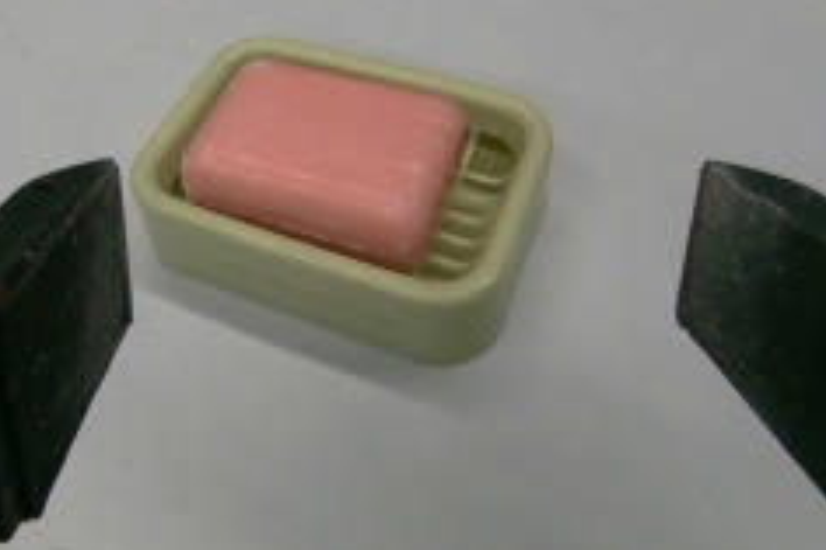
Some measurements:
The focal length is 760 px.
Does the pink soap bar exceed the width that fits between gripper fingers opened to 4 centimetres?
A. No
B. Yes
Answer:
B
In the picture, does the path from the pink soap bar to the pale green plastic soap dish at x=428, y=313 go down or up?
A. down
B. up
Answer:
A
